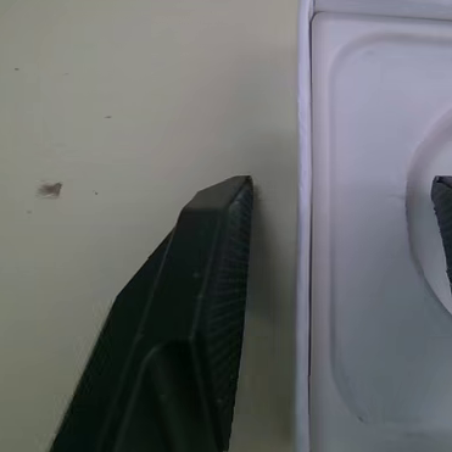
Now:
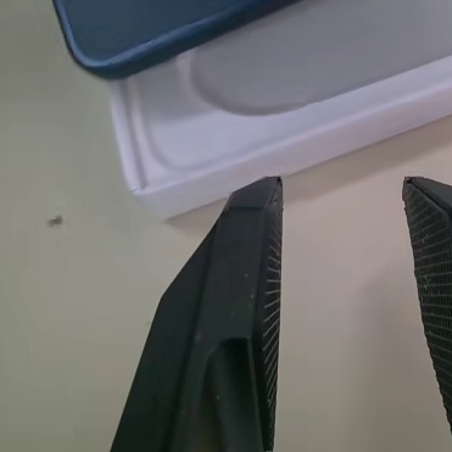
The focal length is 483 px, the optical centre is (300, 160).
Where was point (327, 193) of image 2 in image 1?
out of view
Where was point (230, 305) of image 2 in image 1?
on the gripper
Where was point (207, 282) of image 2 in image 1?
on the gripper
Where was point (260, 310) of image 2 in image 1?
on the gripper
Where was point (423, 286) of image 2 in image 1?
on the gripper
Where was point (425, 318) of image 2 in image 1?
on the gripper
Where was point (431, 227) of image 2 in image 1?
on the gripper
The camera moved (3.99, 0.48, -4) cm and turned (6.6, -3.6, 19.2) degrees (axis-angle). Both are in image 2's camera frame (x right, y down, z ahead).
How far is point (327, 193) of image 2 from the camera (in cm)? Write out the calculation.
Match in image 1: out of view, so can't triangulate
Depth by eye: about 14.4 cm
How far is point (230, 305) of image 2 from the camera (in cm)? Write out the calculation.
Match in image 1: it moves with the camera, so can't triangulate
Depth by eye: about 6.3 cm
